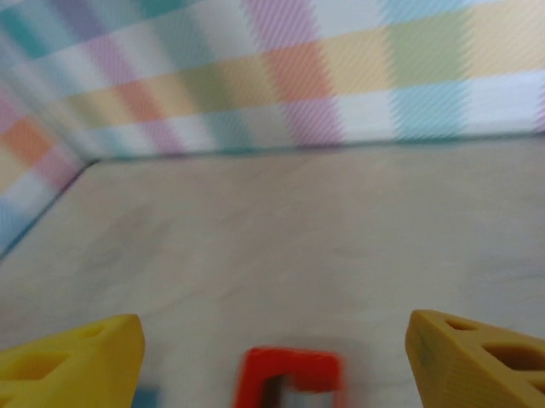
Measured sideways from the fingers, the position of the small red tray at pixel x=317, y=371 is 4.0 centimeters right.
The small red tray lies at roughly 29.0 centimeters from the camera.
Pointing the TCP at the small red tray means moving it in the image down.
